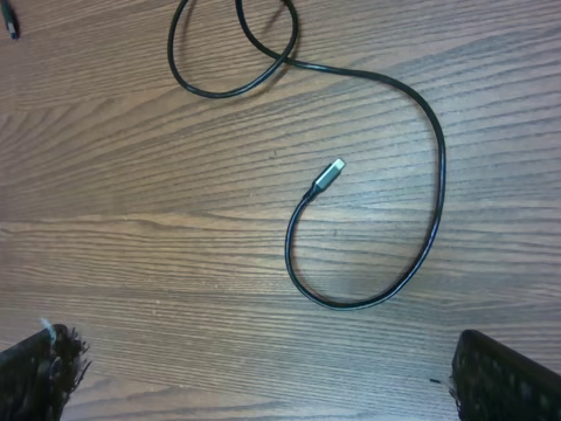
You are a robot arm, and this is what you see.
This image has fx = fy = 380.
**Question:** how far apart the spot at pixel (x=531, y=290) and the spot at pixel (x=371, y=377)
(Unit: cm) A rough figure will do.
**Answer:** Looks like 14 centimeters.

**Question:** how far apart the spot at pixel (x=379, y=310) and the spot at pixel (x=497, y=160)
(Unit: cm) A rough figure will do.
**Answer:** Looks like 14 centimeters.

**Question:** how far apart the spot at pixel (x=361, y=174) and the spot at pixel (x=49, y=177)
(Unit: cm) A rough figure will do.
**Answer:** Looks like 33 centimeters.

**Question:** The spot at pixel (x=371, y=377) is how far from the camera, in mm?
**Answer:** Estimated at 306 millimeters.

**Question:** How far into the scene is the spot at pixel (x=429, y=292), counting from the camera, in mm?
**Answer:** That's 294 millimeters.

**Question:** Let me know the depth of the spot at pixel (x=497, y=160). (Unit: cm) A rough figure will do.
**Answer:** It's about 28 centimeters away.

